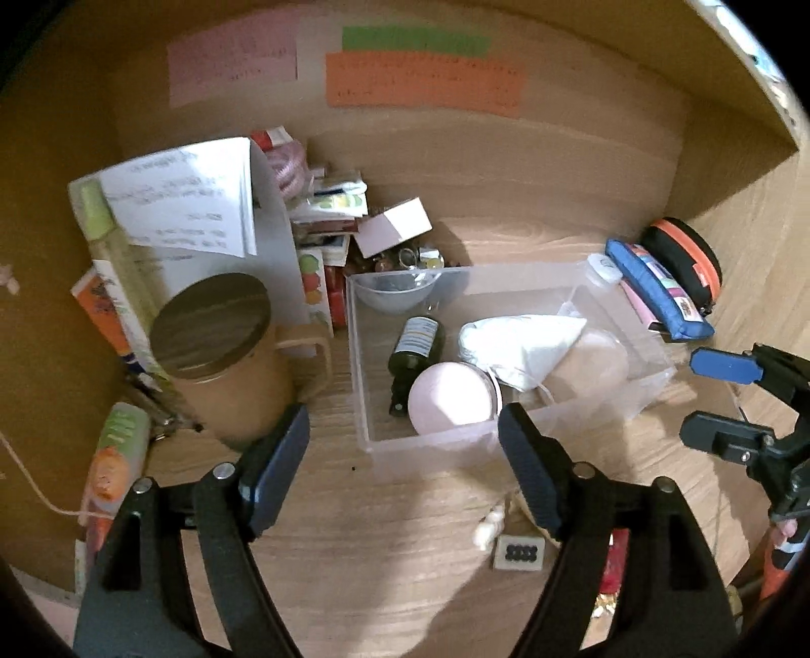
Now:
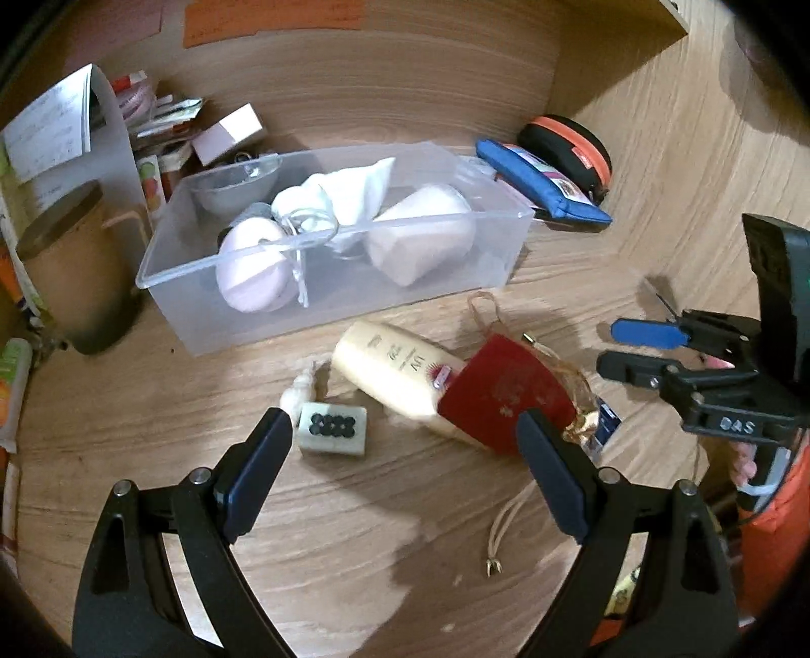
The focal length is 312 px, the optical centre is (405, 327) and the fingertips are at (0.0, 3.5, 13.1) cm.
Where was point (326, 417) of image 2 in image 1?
[517, 547]
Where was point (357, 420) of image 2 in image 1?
[539, 548]
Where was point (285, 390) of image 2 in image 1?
[481, 522]
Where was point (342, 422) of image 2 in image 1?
[528, 550]
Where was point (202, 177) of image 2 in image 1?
[367, 277]
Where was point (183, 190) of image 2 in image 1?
[354, 294]
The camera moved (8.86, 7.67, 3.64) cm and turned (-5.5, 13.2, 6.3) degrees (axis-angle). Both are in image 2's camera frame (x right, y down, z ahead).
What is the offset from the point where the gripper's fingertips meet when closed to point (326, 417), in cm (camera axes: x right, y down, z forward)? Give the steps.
In image 1: (517, 547)
Lens distortion: too large to triangulate
Depth by eye ≈ 14.9 cm
Right of the camera ≈ -4.0 cm
Down from the camera ≈ 4.5 cm
From the fingertips = (right, down, depth) - fingertips = (-4.0, 4.5, 14.9) - (0.0, 3.5, 13.1) = (-4.0, 1.0, 1.8) cm
Would the fingertips close on that exact spot? no
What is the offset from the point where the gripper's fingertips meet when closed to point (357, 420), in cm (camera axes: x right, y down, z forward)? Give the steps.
In image 1: (539, 548)
Lens distortion: too large to triangulate
Depth by eye ≈ 15.1 cm
Right of the camera ≈ -2.4 cm
Down from the camera ≈ 4.7 cm
From the fingertips = (right, down, depth) - fingertips = (-2.4, 4.7, 15.1) - (0.0, 3.5, 13.1) = (-2.4, 1.2, 2.0) cm
Would the fingertips close on that exact spot? no
